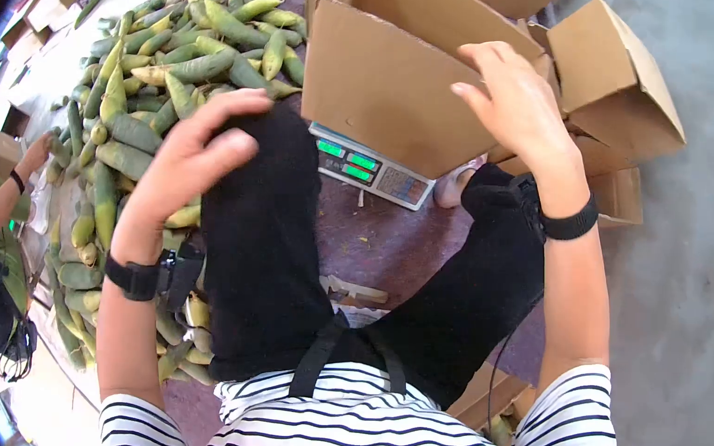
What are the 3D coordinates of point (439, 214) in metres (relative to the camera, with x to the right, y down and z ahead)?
(0.216, -0.023, 0.728)

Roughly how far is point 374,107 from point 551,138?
1.147ft

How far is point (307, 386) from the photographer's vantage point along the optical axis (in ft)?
0.927

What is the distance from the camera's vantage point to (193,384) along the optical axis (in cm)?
62.2

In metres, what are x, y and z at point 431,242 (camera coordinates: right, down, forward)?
(0.193, 0.051, 0.731)

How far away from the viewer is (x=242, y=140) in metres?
0.187

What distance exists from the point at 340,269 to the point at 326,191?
19.3 cm

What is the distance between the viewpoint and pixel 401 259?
2.363 ft

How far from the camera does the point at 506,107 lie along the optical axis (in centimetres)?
19.7

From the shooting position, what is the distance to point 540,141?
7.24 inches

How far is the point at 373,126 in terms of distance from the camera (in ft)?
1.785

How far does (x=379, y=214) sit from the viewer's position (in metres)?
0.716

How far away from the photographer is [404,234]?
719 millimetres

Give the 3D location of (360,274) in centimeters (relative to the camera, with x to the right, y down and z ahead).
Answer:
(0.9, 12.8, 70.7)
